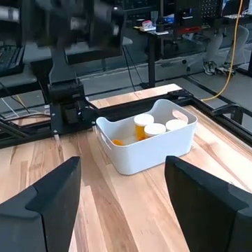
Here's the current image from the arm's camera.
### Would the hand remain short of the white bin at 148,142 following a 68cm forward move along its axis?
Nope

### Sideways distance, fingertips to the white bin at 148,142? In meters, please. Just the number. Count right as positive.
0.072

